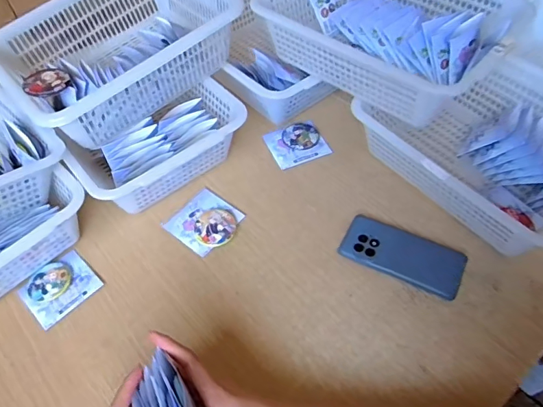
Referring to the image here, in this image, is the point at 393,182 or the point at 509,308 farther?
the point at 393,182

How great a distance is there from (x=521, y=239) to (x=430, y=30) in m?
0.304

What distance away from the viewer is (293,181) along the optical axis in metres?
0.717

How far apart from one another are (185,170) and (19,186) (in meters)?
0.223

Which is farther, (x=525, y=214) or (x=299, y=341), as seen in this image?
(x=525, y=214)

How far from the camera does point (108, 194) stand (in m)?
0.597

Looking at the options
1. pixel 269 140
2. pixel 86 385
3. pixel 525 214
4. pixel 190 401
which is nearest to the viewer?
pixel 190 401

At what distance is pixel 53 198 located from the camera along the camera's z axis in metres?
0.653

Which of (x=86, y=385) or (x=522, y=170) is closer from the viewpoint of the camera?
(x=86, y=385)

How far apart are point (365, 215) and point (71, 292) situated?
427 mm

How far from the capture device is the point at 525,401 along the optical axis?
979 mm

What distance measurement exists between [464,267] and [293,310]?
0.242 metres

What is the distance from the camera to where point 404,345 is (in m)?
0.564

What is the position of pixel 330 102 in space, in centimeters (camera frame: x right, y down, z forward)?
(10.2, -17.6, 79.4)

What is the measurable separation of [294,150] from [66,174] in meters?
0.347

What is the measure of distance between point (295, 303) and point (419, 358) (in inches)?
6.47

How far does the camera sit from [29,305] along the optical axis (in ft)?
1.941

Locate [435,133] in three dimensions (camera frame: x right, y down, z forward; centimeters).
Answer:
(26.9, -11.4, 75.0)

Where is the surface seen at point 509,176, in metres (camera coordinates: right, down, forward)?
(0.353, -0.040, 0.680)

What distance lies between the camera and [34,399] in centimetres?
52.9

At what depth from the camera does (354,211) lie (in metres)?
0.676

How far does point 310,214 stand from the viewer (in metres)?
0.677

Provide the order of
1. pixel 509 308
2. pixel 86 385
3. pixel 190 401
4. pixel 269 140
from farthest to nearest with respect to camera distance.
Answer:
pixel 269 140, pixel 509 308, pixel 86 385, pixel 190 401
